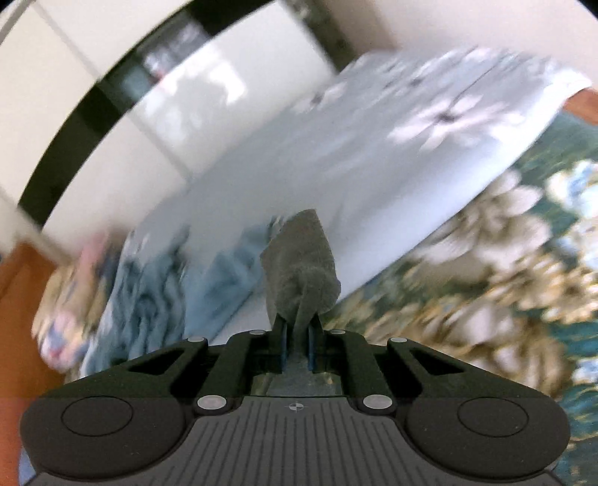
Note to self: check how much farther the spot at x=171, y=245 is from the camera than the spot at x=353, y=257.
(a) 0.94 m
(b) 0.48 m
b
Range to the spot at x=217, y=336?
(a) 0.23 m
(b) 0.42 m
(c) 0.77 m
b
The spot at x=227, y=418 and the spot at x=132, y=202: which one is nearer to the camera?
(a) the spot at x=227, y=418
(b) the spot at x=132, y=202
a
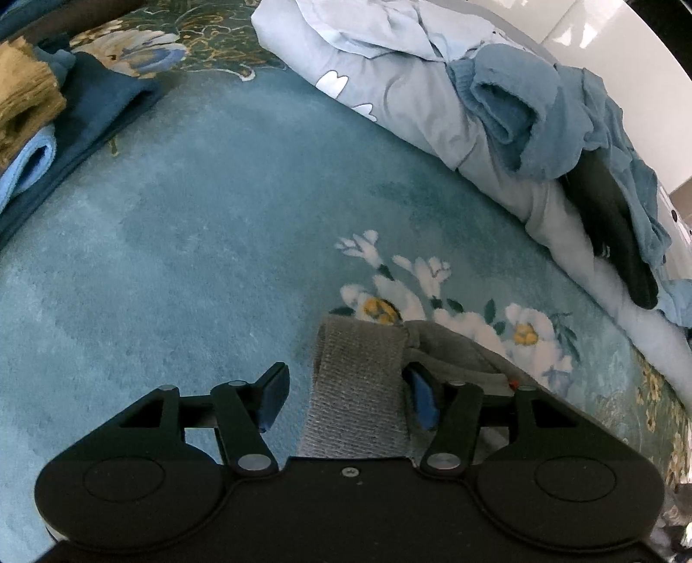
Note to self: check how much farther the spot at x=582, y=325 is from the camera than the spot at x=357, y=218.
(a) 0.15 m
(b) 0.04 m
(c) 0.08 m
(d) 0.02 m
b
Range to the spot at x=399, y=49?
(a) 0.24 m
(b) 0.13 m
a
The spot at x=188, y=193 and the spot at x=487, y=475: which one is nearer to the camera?
(a) the spot at x=487, y=475
(b) the spot at x=188, y=193
a
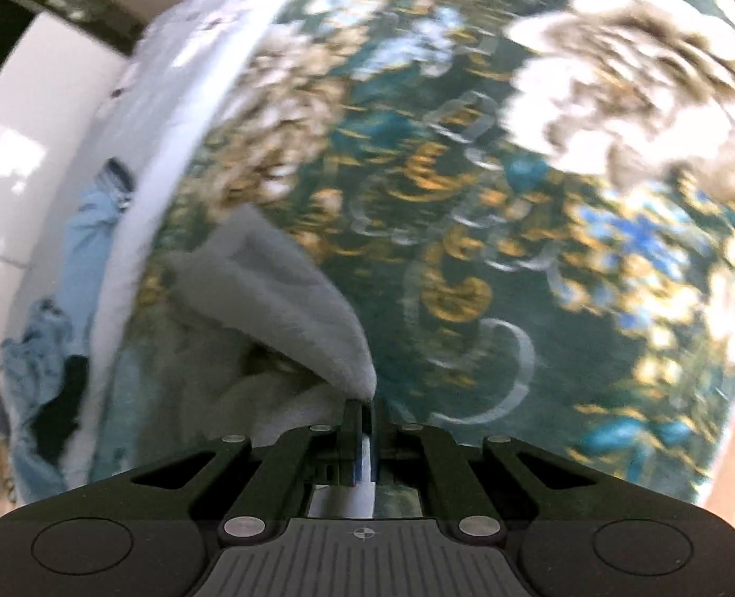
Note to self: check how much farther the spot at x=179, y=30 is from the camera than the spot at x=296, y=164.
(a) 0.49 m
(b) 0.34 m
b
Range to the spot at x=651, y=398?
(a) 0.18 m
(b) 0.39 m
a
The spot at x=635, y=377 and the spot at x=363, y=304: which one is nearer to the camera?
(a) the spot at x=635, y=377
(b) the spot at x=363, y=304
a
